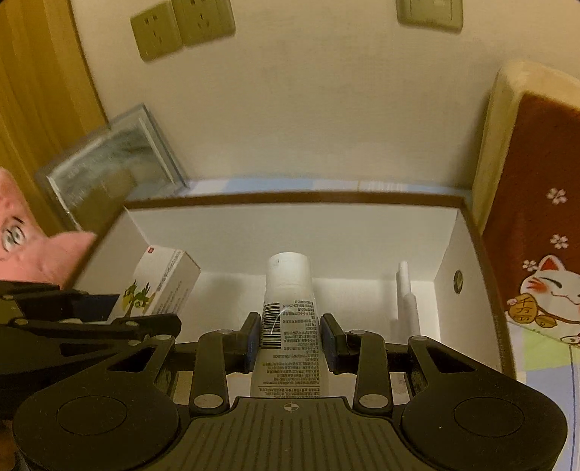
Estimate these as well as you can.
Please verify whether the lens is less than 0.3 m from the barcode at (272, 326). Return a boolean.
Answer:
True
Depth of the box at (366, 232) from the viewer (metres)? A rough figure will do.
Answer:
0.24 m.
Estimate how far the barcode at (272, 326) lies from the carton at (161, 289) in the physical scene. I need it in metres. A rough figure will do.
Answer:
0.09 m.
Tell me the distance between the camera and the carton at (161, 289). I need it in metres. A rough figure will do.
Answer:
0.17 m.
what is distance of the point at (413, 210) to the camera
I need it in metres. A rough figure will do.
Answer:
0.21 m.
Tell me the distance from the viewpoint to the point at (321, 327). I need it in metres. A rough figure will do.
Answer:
0.12 m.
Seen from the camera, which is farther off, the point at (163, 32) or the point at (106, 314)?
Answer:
The point at (163, 32).
